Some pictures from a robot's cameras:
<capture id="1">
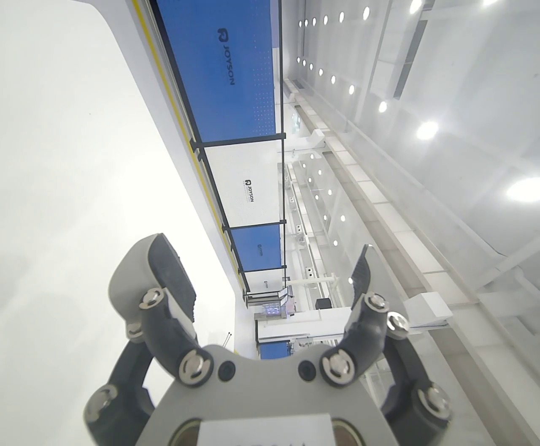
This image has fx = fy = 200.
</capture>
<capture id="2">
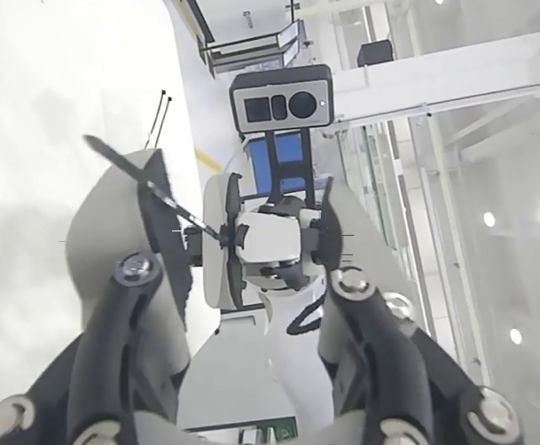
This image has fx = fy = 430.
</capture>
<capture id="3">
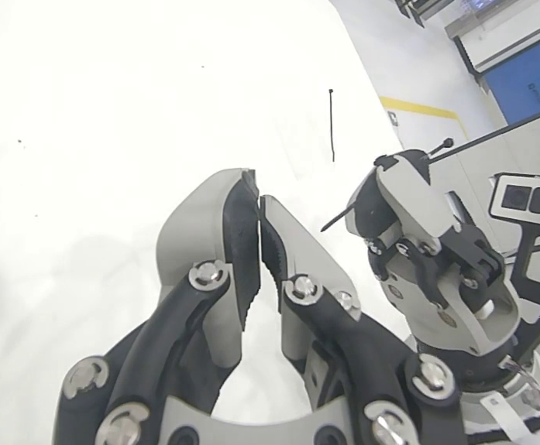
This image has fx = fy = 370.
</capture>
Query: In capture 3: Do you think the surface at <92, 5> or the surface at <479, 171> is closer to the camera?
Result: The surface at <92, 5>
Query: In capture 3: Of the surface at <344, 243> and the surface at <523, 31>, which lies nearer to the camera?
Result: The surface at <344, 243>
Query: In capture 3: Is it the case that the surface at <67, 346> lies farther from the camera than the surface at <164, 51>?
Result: No
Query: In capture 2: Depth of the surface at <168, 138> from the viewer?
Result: 0.56 m
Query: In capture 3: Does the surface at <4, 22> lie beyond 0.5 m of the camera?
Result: No
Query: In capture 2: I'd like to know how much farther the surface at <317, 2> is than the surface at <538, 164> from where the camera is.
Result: 0.74 m
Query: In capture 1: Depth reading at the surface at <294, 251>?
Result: 6.27 m
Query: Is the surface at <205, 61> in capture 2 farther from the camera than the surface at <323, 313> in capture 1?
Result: No
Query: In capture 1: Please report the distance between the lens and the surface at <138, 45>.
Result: 1.37 m
